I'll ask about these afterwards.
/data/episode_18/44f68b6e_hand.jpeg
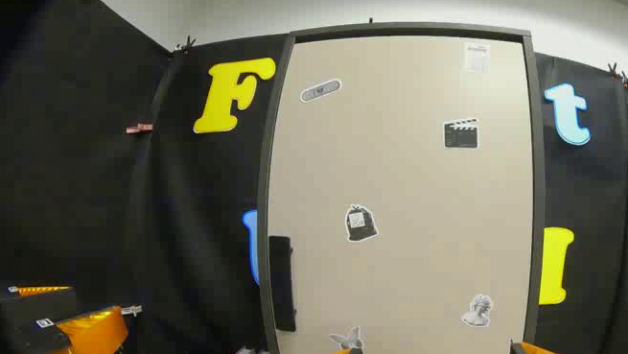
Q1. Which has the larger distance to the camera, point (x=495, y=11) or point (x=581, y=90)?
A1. I think point (x=495, y=11).

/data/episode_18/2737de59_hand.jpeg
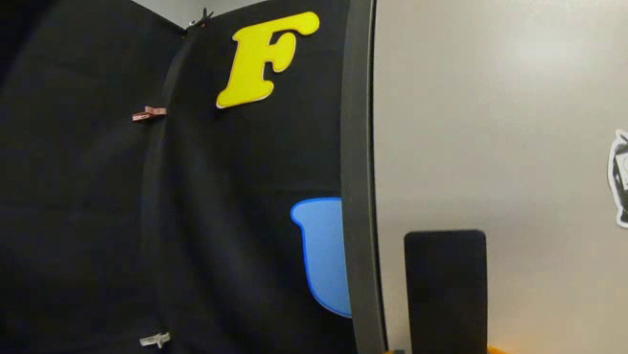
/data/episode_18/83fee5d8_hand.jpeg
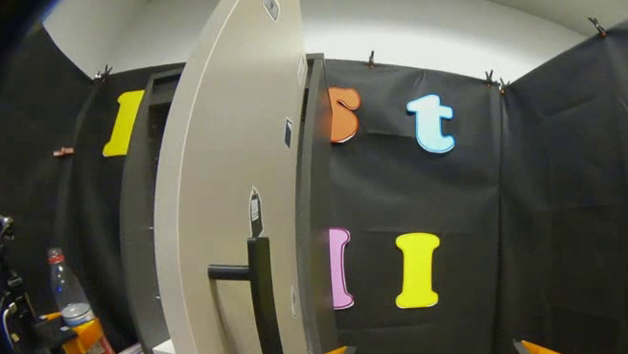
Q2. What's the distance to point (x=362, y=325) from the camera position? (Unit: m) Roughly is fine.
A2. 1.02 m from the camera.

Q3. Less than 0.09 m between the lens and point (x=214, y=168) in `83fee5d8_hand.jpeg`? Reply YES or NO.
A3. NO

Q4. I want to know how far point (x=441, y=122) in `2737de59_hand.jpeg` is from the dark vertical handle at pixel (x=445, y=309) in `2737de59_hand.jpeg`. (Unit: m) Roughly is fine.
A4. About 0.10 m apart.

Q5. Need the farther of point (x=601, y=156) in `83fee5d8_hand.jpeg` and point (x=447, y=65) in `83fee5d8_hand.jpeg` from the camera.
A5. That would be point (x=447, y=65) in `83fee5d8_hand.jpeg`.

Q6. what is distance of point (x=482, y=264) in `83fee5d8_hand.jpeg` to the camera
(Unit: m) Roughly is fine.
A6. 1.02 m or so.

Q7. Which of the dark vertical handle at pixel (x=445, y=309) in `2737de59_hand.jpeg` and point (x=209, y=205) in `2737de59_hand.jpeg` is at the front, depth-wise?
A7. The dark vertical handle at pixel (x=445, y=309) in `2737de59_hand.jpeg` is closer.

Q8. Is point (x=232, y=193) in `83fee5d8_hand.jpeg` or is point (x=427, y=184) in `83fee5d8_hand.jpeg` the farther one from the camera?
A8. Point (x=427, y=184) in `83fee5d8_hand.jpeg` lies farther out.

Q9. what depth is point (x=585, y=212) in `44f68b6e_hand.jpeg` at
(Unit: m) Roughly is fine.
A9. Point (x=585, y=212) in `44f68b6e_hand.jpeg` sits about 0.76 m away.

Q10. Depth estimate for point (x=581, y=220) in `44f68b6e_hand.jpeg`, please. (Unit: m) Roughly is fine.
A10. Depth: 0.76 m.

